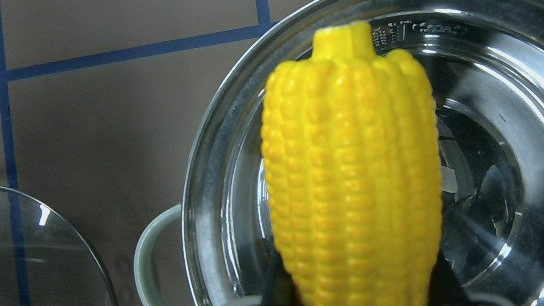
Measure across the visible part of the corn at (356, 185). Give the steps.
Physical span ≈ 5.3 cm
Edge pixels: (268, 193), (439, 178)
Span in the image = √((439 − 268)² + (193 − 178)²) = 172 px
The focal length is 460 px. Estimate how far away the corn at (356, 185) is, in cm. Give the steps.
Depth = focal length × physical span / span in the image = 460 × 5.3 / 172 = 14.2 cm
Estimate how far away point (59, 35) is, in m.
0.398
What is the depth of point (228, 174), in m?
0.247
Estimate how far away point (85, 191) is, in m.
0.394
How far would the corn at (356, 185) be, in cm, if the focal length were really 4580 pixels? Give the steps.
Depth = focal length × physical span / span in the image = 4580 × 5.3 / 172 = 141.1 cm
